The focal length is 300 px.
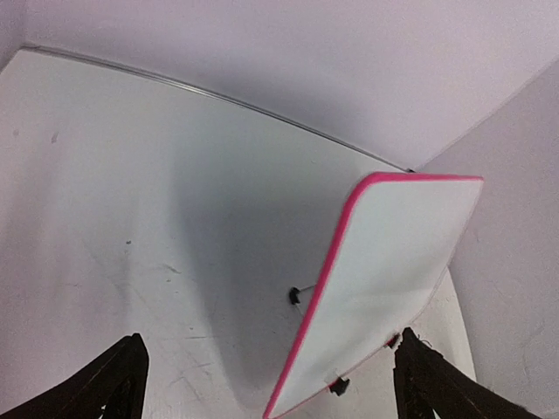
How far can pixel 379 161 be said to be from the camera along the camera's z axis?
0.814 metres

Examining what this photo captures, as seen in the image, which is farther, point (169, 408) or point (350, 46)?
point (350, 46)

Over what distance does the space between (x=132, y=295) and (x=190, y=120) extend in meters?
0.316

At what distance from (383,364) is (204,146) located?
0.492 metres

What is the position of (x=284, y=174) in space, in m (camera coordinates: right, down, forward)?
(0.023, -0.056, 0.555)

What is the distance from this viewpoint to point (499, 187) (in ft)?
2.225

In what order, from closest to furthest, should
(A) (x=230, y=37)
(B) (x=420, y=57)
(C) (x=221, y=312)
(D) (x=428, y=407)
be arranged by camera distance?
(D) (x=428, y=407), (C) (x=221, y=312), (A) (x=230, y=37), (B) (x=420, y=57)

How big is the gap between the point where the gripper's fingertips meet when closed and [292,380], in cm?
18.8

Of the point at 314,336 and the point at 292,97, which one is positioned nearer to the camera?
the point at 314,336

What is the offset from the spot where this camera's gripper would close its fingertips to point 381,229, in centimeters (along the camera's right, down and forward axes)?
(8.2, -3.3, 12.0)

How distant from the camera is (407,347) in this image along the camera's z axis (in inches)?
3.28

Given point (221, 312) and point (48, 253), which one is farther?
point (221, 312)

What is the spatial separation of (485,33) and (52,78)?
0.874 metres

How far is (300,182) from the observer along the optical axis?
56.9 centimetres

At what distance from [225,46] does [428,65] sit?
45.2 centimetres

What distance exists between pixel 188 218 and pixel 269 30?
37.1cm

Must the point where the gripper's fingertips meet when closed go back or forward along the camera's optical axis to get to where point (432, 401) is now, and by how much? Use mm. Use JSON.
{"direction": "back", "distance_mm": 31}

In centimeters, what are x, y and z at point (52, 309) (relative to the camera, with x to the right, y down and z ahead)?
(-23.5, 11.3, 24.5)

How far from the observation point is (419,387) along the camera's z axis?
0.072 metres

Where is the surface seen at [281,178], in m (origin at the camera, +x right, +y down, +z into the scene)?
(0.018, -0.047, 0.545)

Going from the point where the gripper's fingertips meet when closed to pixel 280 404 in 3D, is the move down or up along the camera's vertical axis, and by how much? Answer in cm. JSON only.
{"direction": "down", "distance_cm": 15.8}

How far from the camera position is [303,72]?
581 millimetres

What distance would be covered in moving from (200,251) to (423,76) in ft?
2.041

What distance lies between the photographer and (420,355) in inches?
2.93

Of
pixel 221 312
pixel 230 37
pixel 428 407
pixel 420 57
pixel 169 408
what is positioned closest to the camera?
pixel 428 407

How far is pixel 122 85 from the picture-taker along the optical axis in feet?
1.482

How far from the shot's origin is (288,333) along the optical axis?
39.0cm
